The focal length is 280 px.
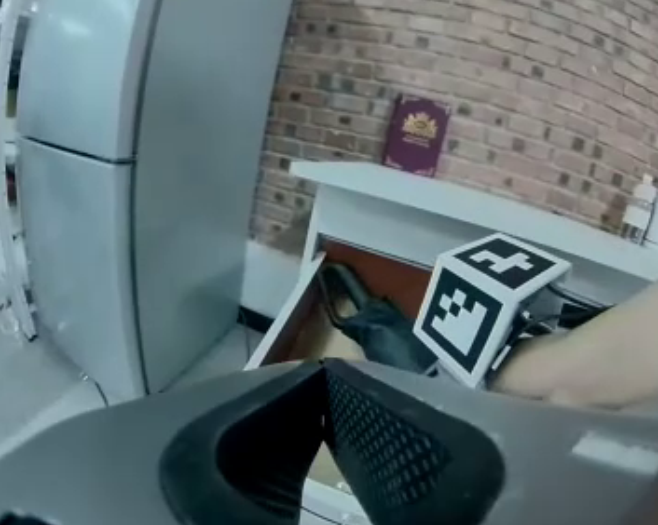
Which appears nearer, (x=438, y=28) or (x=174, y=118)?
(x=174, y=118)

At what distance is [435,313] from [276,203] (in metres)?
0.88

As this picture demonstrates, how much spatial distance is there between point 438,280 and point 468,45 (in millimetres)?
866

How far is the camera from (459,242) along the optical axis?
0.34 metres

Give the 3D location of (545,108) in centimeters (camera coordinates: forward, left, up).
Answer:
(64.7, -66.0, 44.0)

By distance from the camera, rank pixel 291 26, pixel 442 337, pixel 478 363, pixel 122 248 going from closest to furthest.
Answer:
pixel 478 363 → pixel 442 337 → pixel 122 248 → pixel 291 26

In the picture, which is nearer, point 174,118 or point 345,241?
point 345,241

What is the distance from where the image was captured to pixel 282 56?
79.2 centimetres

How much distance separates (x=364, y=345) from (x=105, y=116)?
53.2cm

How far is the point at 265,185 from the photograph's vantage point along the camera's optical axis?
3.201ft

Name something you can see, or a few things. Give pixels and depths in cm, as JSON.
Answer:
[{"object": "drawer", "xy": [291, 324], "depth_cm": 38.2}]

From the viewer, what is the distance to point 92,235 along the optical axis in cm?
45.3

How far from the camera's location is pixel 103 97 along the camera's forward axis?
346 mm

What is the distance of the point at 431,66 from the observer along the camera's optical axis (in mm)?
694

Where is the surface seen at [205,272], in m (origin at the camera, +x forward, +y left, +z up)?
(0.796, 0.360, -0.036)

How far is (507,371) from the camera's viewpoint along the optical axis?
17.6 centimetres

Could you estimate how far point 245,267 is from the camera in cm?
105.4

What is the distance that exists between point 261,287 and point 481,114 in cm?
97.0
